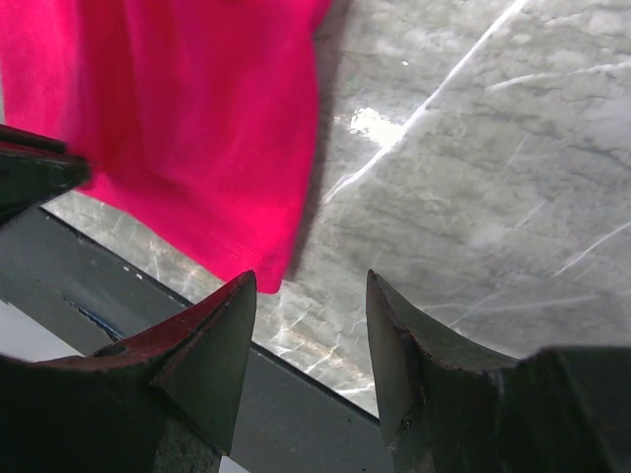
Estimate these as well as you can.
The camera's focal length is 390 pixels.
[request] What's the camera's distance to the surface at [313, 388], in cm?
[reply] Looks like 22.0 cm.
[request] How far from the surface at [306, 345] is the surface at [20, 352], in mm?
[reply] roughly 347 mm
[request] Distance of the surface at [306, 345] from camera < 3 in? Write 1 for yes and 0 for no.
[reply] 0
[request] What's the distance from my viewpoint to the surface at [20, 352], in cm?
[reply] It's roughly 38.4 cm from the lens.
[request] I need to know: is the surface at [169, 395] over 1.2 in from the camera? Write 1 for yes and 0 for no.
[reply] 1
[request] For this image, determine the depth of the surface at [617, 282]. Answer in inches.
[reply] It's roughly 5.2 in from the lens.
